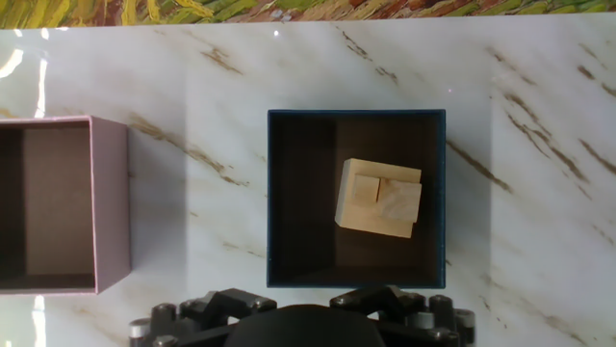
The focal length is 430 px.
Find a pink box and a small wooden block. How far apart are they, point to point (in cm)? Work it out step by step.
Pink box: at (64, 235), depth ≈ 41.7 cm
Small wooden block: at (398, 193), depth ≈ 33.8 cm
Offset across the image ≈ 30.6 cm
Depth offset = 41.7 - 33.8 = 7.9 cm
Distance = √(offset across the image² + depth offset²) = √(30.6² + 7.9²) = 31.6 cm
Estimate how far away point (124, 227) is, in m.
0.41
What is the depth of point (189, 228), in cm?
42.3
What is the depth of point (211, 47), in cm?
42.3
